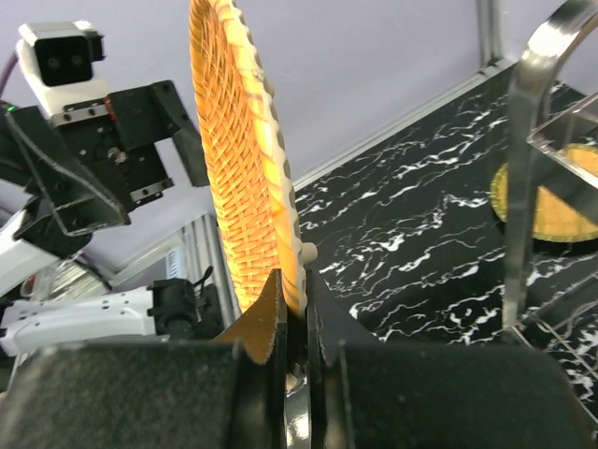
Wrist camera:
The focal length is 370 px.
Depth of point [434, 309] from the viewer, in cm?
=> approx. 53.4 centimetres
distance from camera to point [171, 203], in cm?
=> approx. 84.1 centimetres
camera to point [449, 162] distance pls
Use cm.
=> approx. 66.5 centimetres
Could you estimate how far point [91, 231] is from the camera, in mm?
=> approx. 287 millimetres
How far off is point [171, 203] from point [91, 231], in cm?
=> approx. 57.3 centimetres
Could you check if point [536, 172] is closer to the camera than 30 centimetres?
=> yes
